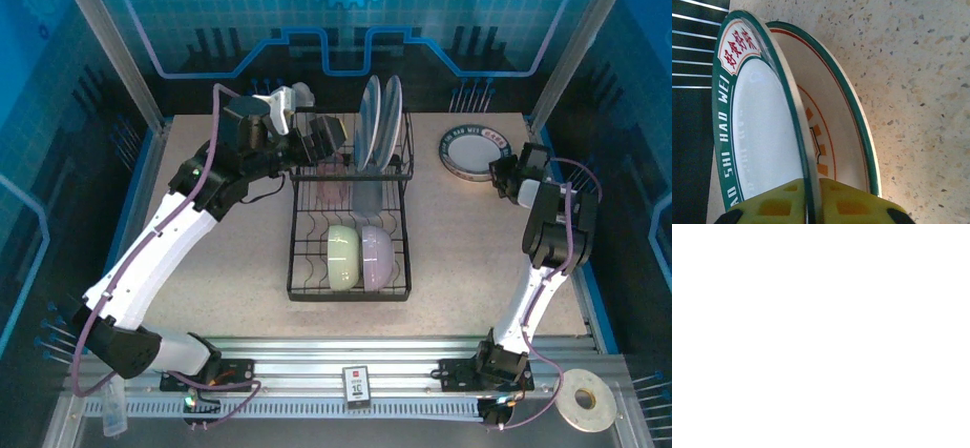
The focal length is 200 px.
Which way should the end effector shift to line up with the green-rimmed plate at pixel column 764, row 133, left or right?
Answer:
Left
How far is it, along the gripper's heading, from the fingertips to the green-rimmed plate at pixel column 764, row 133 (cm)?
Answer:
7.7 centimetres
